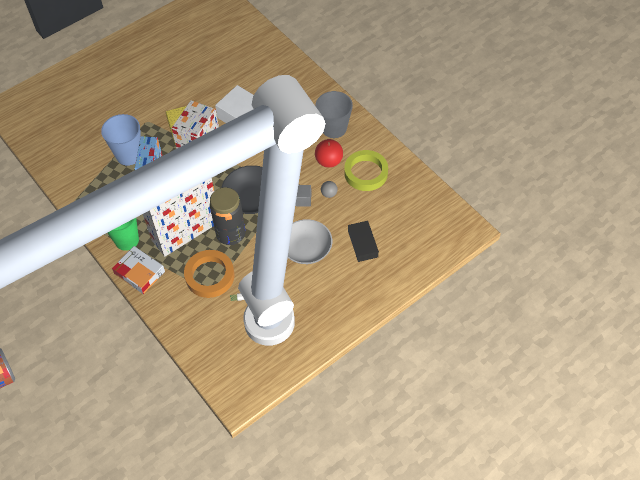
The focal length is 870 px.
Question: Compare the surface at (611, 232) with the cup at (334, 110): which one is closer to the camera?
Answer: the cup at (334, 110)

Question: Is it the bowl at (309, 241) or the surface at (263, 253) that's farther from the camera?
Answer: the bowl at (309, 241)

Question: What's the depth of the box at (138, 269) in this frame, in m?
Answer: 1.94 m

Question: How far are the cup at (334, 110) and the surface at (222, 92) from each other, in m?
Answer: 0.30 m

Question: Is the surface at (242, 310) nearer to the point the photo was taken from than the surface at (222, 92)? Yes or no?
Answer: yes

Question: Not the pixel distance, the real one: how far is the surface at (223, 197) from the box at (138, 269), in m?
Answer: 0.25 m

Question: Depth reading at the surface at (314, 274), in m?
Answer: 1.96 m

